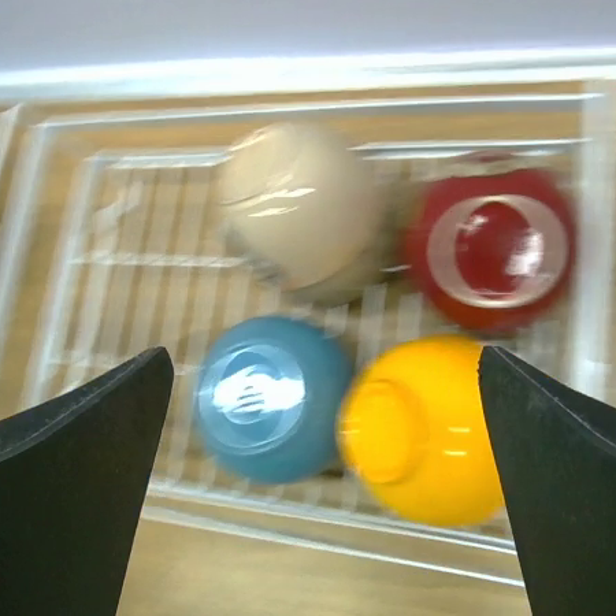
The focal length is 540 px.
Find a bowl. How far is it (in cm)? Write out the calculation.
Location: (275, 377)
Endpoints: (256, 481), (286, 318)
Apparent span = √((286 - 256)² + (481 - 318)²) = 166 px
Physical span ≈ 10.5 cm
Depth = focal length × physical span / apparent span = 540 × 10.5 / 166 = 34.2 cm
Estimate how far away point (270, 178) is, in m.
0.321
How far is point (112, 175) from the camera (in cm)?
51.9
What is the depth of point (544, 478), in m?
0.102
